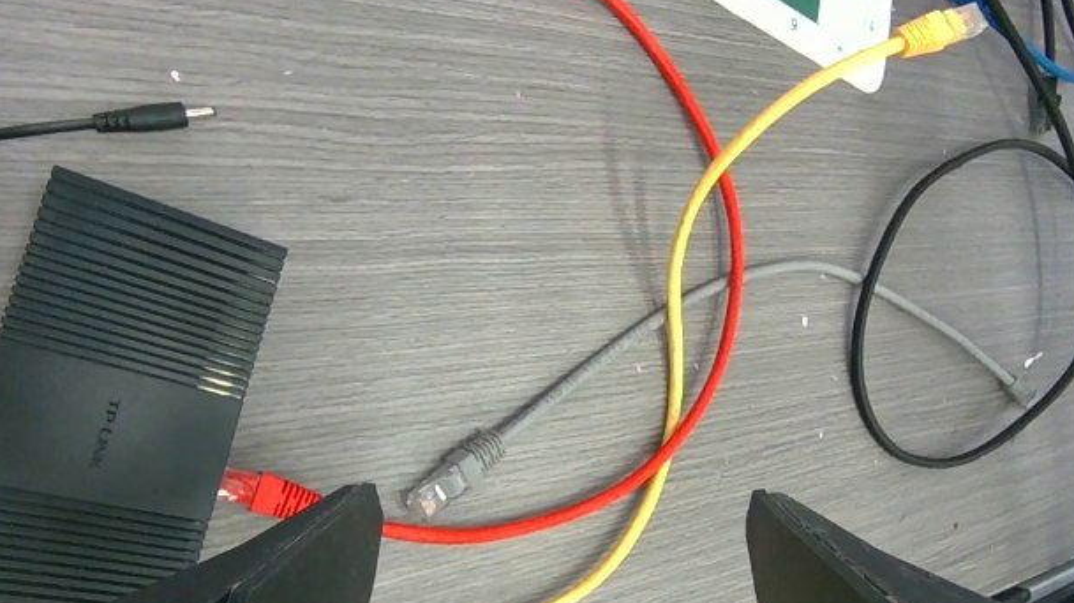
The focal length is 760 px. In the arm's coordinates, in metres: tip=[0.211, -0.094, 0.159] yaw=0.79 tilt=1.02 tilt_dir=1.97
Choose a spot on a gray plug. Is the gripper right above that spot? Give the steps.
Gray plug: pixel (445, 482)
Where the gripper would land: (346, 469)
Offset right in the image ≈ 0.035 m
Offset up in the image ≈ -0.006 m
Image right, in the arm's axes = (cos(yaw), sin(yaw)) = (cos(0.79), sin(0.79)) = (0.704, 0.710)
Image up, in the arm's axes = (-sin(yaw), cos(yaw)) = (-0.710, 0.704)
Move = offset right · image right + offset up · image up = 0.035 · (0.704, 0.710) + (-0.006) · (-0.710, 0.704) = (0.029, 0.021) m
Goal = tip + move = (0.211, -0.094) + (0.029, 0.021) = (0.240, -0.073) m
Length of the move = √(0.029² + 0.021²) = 0.036 m
Lined up (within 0.02 m)? 0.036 ≥ 0.02, so no
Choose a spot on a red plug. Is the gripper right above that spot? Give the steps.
Red plug: pixel (263, 494)
Where the gripper would land: (346, 469)
Offset right in the image ≈ -0.031 m
Offset up in the image ≈ -0.007 m
Image right, in the arm's axes = (cos(yaw), sin(yaw)) = (cos(0.79), sin(0.79)) = (0.704, 0.710)
Image up, in the arm's axes = (-sin(yaw), cos(yaw)) = (-0.710, 0.704)
Move = offset right · image right + offset up · image up = -0.031 · (0.704, 0.710) + (-0.007) · (-0.710, 0.704) = (-0.017, -0.027) m
Goal = tip + move = (0.211, -0.094) + (-0.017, -0.027) = (0.194, -0.121) m
Length of the move = √((-0.017)² + (-0.027)²) = 0.032 m
Lined up (within 0.02 m)? 0.032 ≥ 0.02, so no
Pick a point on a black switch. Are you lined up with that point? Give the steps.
Black switch: pixel (92, 413)
Where the gripper would land: (346, 469)
Offset right in the image ≈ -0.079 m
Offset up in the image ≈ 0.019 m
Image right, in the arm's axes = (cos(yaw), sin(yaw)) = (cos(0.79), sin(0.79)) = (0.704, 0.710)
Image up, in the arm's axes = (-sin(yaw), cos(yaw)) = (-0.710, 0.704)
Move = offset right · image right + offset up · image up = -0.079 · (0.704, 0.710) + 0.019 · (-0.710, 0.704) = (-0.069, -0.043) m
Goal = tip + move = (0.211, -0.094) + (-0.069, -0.043) = (0.142, -0.137) m
Length of the move = √((-0.069)² + (-0.043)²) = 0.081 m
Lined up (within 0.02 m)? 0.081 ≥ 0.02, so no
